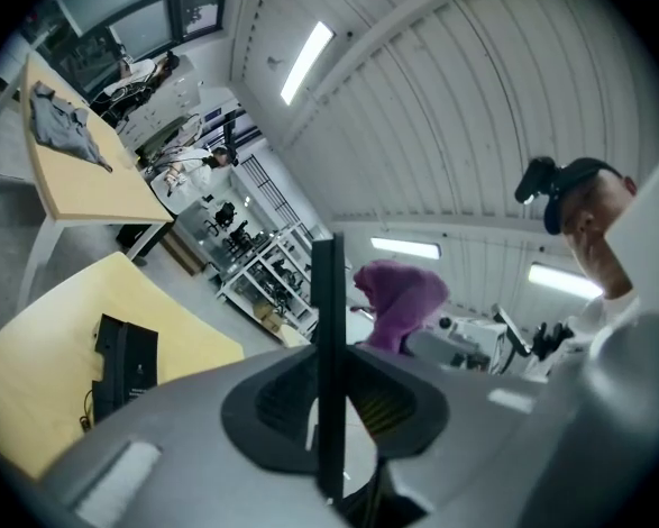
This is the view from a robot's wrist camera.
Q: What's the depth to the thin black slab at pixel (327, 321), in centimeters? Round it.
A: ~10 centimeters
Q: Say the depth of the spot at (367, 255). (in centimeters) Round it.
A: ~389 centimeters
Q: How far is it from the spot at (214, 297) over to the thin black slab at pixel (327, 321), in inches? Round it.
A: ~117 inches
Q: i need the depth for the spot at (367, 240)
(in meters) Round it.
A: ~3.40 meters
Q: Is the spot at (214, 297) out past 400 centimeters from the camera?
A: No
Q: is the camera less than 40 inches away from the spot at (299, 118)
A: No
